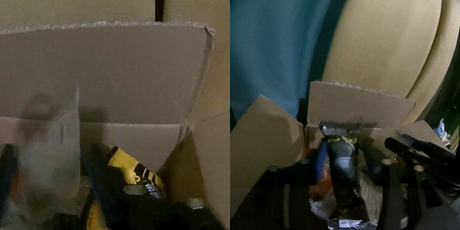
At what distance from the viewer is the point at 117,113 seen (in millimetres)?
210

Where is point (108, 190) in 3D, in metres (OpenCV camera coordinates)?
(-0.001, 0.030, 0.082)

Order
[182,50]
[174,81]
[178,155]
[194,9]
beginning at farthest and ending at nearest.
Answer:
1. [178,155]
2. [174,81]
3. [182,50]
4. [194,9]

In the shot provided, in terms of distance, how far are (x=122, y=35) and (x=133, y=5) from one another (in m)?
0.023

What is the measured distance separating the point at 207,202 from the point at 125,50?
136mm

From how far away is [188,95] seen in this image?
187 mm

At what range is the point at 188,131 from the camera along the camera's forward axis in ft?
0.721

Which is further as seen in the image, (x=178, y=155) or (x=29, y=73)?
(x=178, y=155)

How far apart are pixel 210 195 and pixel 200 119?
0.267ft

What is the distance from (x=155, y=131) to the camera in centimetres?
22.3

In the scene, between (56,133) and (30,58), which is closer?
(56,133)

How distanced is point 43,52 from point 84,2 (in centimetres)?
5.4

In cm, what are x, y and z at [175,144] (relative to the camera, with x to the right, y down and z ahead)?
(7.0, 3.4, 23.3)

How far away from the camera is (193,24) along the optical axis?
0.135 m

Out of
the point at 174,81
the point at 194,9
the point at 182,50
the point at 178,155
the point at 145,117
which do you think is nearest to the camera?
the point at 194,9

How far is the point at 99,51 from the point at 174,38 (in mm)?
57

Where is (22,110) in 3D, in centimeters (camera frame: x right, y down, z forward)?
(-9.9, -0.4, 21.5)

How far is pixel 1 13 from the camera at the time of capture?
13.4cm

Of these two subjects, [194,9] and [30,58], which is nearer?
[194,9]

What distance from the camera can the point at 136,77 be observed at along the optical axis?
174 millimetres

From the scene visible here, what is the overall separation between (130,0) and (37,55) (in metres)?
0.086

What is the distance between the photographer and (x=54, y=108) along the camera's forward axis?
0.691ft

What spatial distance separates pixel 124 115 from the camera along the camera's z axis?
21.2 centimetres
